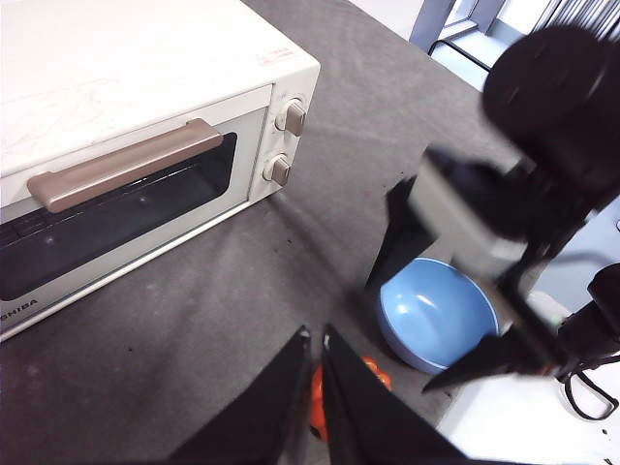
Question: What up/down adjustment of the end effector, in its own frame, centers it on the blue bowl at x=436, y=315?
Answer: 0.204 meters down

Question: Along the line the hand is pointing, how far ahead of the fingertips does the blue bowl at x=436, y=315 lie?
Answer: 0.343 meters

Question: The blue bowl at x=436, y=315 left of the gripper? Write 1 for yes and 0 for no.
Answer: 0

